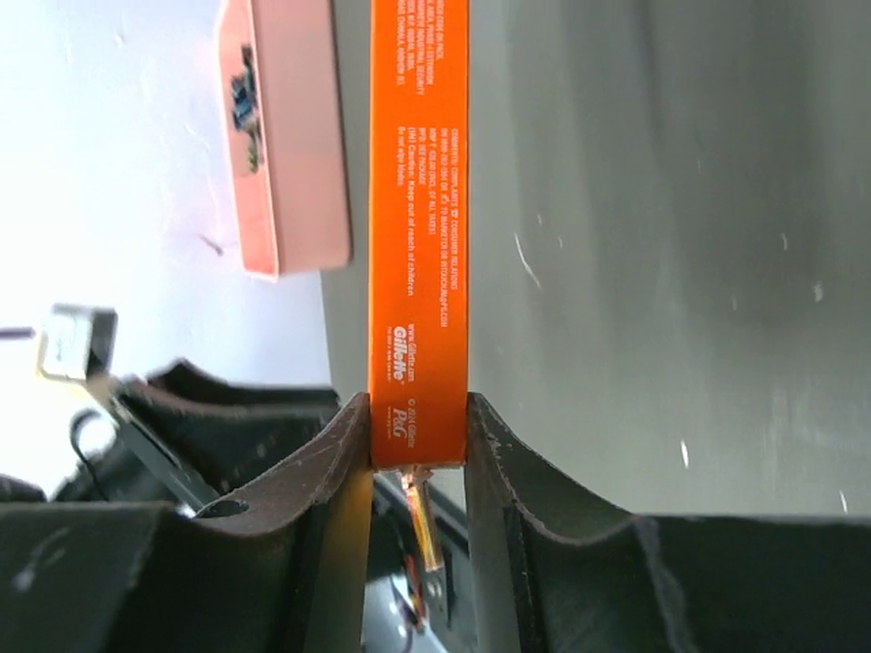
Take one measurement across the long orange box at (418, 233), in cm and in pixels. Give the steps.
Physical span ≈ 2.3 cm
Edges: (371, 233), (467, 234)
Span in pixels = √((467 − 371)² + (234 − 233)²) = 96 px
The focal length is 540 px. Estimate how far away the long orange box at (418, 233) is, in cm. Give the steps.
Distance from the camera = focal length × physical span / span in pixels = 540 × 2.3 / 96 = 12.9 cm
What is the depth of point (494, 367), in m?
0.360
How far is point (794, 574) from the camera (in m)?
0.031
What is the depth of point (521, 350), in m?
0.330
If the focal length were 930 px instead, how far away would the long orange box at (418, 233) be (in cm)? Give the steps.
Distance from the camera = focal length × physical span / span in pixels = 930 × 2.3 / 96 = 22.3 cm
